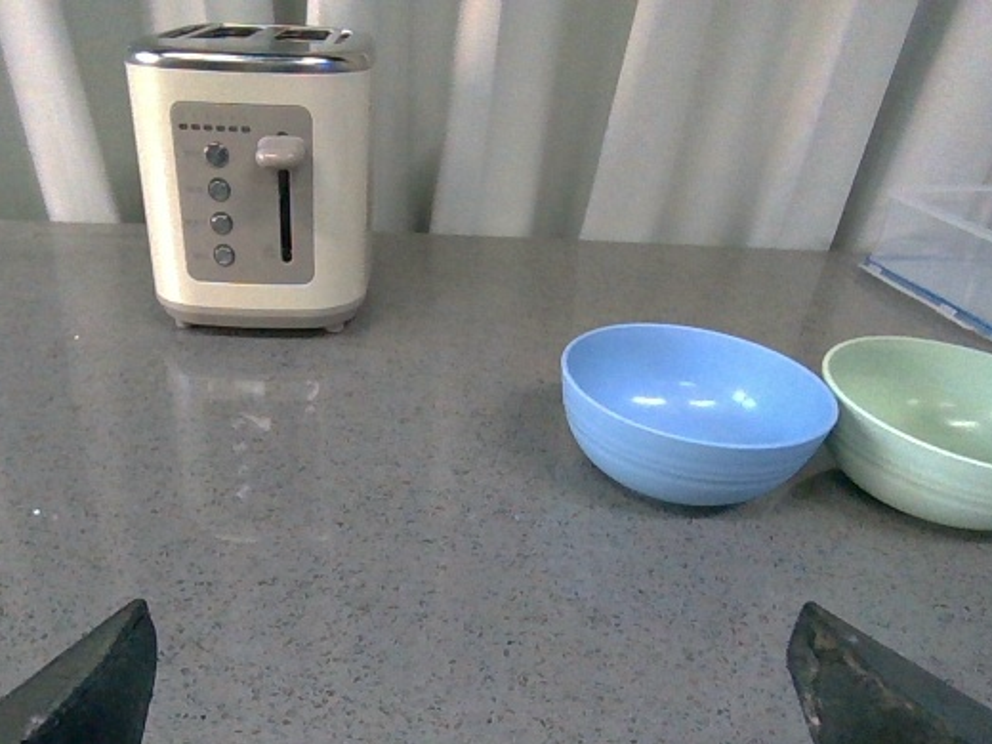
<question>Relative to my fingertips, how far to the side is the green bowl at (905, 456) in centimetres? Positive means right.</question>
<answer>23.1</answer>
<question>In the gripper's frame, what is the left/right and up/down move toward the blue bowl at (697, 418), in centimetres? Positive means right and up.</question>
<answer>16.4, -12.2</answer>
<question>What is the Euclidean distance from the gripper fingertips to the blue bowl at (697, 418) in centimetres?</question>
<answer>37.2</answer>
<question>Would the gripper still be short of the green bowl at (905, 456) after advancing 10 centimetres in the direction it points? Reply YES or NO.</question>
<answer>YES</answer>
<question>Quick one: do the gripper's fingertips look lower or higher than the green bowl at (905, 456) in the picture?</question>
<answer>lower</answer>
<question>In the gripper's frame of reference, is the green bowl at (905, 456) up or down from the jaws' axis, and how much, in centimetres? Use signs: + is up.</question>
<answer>-10.2</answer>
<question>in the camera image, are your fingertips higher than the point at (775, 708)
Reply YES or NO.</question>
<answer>YES</answer>
